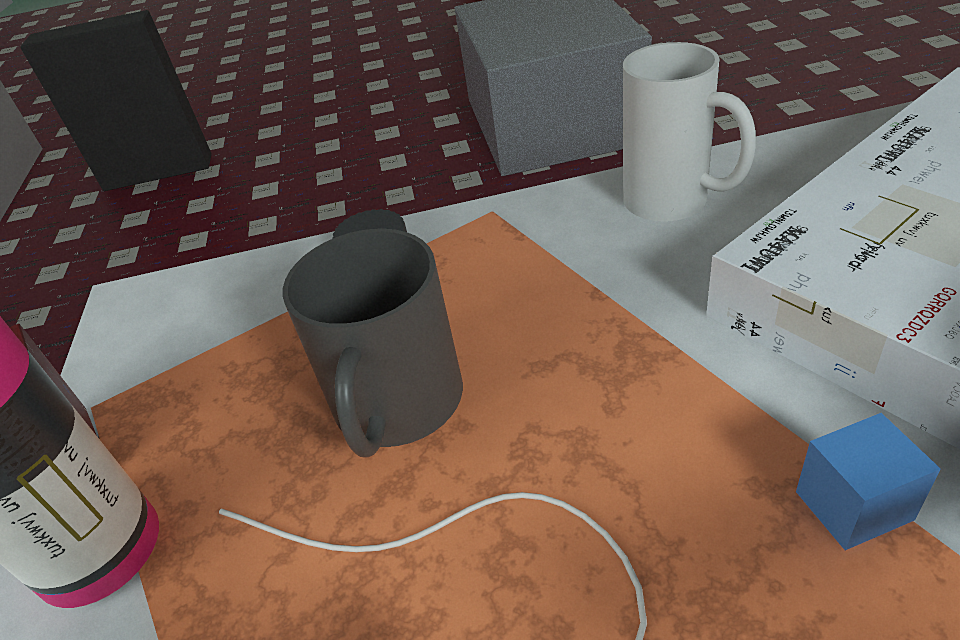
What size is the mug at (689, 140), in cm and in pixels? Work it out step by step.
Actual span ~ 12.7 cm
Edge pixels: (689, 43), (689, 216)
Span in the image = 216 - 43 = 173 px
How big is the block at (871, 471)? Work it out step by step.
Actual span ~ 5.6 cm
Edge pixels: (818, 517), (910, 440)
Span in the image = sqrt((910 - 818)**2 + (517 - 440)**2) = 120 px
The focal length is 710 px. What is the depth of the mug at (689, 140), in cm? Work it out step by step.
Depth = focal length * actual span / span in the image = 710 * 12.7 / 173 = 52.1 cm
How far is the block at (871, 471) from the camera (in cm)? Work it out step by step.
Depth = focal length * actual span / span in the image = 710 * 5.6 / 120 = 33.1 cm
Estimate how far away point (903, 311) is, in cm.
38.3
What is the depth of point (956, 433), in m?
0.371
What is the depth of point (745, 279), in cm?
42.9
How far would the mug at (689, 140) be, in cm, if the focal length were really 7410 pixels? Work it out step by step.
Depth = focal length * actual span / span in the image = 7410 * 12.7 / 173 = 544.0 cm
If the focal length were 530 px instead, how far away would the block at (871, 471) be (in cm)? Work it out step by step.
Depth = focal length * actual span / span in the image = 530 * 5.6 / 120 = 24.7 cm
